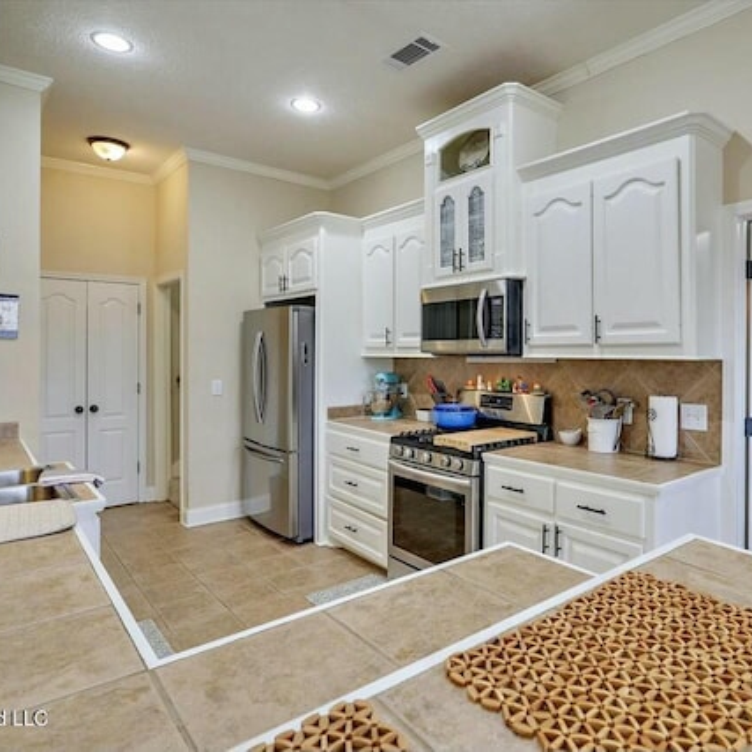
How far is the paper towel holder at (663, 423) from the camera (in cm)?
280.1
